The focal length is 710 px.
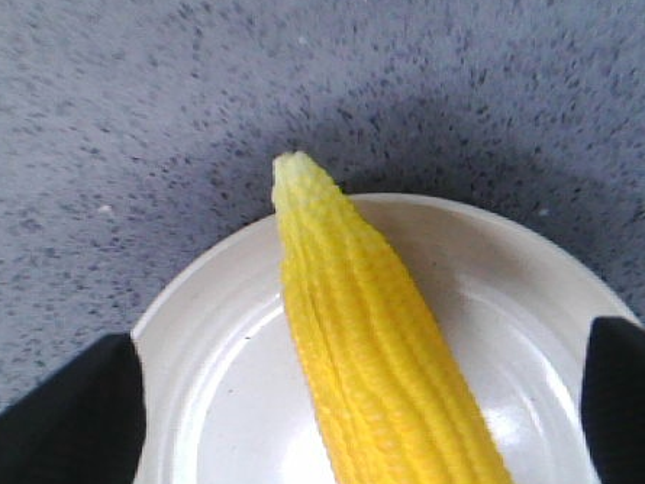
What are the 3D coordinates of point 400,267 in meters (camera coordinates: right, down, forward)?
(0.023, 0.008, 0.215)

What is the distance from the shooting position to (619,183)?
9.61 inches

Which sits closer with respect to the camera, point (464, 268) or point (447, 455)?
point (447, 455)

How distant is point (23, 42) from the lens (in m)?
0.274

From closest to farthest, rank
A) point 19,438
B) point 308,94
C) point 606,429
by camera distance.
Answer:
point 19,438 < point 606,429 < point 308,94

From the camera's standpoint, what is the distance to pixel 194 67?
26.5cm

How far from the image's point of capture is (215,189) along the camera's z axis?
0.864 feet

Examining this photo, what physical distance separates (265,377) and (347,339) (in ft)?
0.189

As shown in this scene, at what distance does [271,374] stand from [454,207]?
0.284ft

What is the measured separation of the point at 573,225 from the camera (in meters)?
0.246

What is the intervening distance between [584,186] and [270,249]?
11.1 centimetres

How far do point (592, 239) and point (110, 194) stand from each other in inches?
6.83

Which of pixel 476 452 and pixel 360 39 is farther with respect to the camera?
pixel 360 39

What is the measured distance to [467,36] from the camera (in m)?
0.250

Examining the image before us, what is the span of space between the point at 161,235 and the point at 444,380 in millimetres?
118

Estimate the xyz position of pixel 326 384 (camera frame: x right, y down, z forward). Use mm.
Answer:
(1, 41, 211)

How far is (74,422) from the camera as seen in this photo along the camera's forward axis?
98 millimetres

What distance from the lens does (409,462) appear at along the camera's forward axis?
204 millimetres

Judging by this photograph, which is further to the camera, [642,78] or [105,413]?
[642,78]

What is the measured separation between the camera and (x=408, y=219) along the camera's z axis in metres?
0.231

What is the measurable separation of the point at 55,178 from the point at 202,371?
9.1cm

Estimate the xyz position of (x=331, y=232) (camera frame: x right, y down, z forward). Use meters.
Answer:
(0.003, -0.003, 0.210)

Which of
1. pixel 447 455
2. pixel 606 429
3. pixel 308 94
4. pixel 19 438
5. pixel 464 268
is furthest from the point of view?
pixel 308 94
